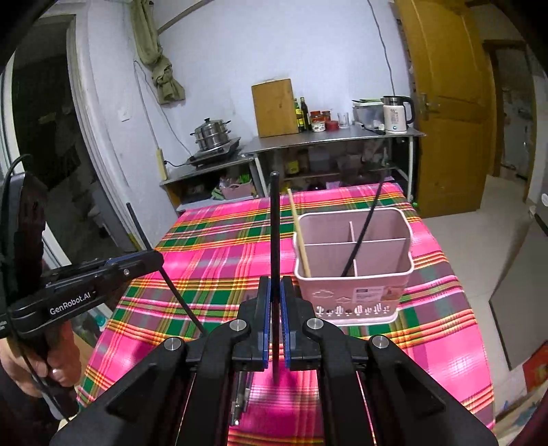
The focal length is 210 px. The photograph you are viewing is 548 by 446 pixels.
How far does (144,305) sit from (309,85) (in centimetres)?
165.8

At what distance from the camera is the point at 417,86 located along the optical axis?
87.3cm

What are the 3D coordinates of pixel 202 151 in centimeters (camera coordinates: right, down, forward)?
(-49.6, -55.7, 135.9)

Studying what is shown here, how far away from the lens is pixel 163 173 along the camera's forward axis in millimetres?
1379

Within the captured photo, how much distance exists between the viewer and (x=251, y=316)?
0.291ft

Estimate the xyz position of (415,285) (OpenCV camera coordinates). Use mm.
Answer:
(247, 95, 294)

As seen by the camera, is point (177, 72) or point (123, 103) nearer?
point (123, 103)

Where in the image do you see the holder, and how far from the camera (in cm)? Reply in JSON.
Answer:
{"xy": [356, 295], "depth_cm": 24.2}

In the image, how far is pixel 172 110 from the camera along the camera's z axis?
58.86 inches

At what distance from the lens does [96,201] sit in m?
1.539

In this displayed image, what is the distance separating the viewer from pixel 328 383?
0.166ft

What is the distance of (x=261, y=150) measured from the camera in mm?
1207

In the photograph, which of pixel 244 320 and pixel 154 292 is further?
pixel 154 292

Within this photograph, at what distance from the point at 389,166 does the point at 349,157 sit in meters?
0.339

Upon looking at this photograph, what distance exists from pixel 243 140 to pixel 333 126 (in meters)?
0.742

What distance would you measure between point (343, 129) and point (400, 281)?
1.369 m

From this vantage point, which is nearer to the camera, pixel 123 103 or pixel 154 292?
pixel 154 292

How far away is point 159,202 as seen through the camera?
54.91 inches
